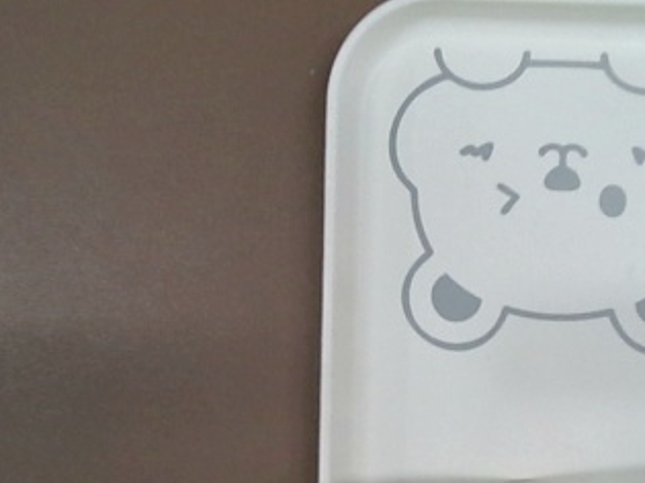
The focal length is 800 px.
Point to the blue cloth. I can't spot any blue cloth.
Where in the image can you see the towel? I don't see any towel in this image.
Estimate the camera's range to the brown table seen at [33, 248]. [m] 0.259 m
